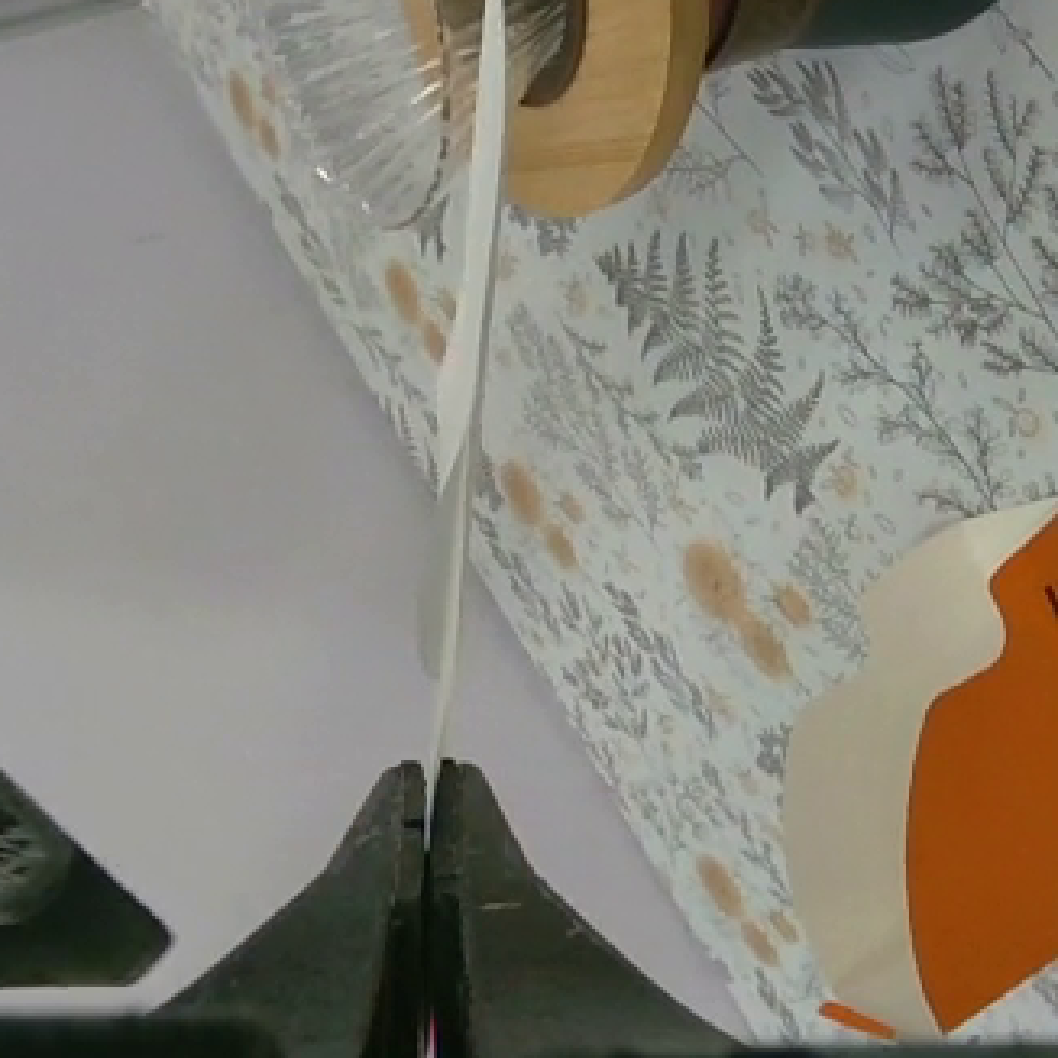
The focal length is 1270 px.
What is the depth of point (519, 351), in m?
0.688
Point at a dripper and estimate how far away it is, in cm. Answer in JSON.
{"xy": [609, 17], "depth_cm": 29.4}
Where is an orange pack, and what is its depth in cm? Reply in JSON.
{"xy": [1030, 778], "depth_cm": 39.2}
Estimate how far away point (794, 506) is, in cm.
54.4
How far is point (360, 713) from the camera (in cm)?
82.2
